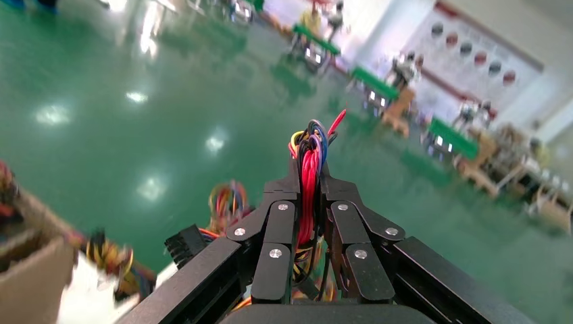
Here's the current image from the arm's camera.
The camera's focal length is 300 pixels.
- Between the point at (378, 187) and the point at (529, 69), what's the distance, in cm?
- 270.7 centimeters.
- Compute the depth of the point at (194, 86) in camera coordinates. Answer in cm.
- 265.8 centimeters.
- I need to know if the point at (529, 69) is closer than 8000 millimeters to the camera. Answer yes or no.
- Yes.
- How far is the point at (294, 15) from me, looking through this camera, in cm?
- 412.0 centimeters.
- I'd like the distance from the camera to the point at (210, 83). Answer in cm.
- 282.1 centimeters.
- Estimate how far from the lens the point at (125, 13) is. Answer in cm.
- 309.4 centimeters.
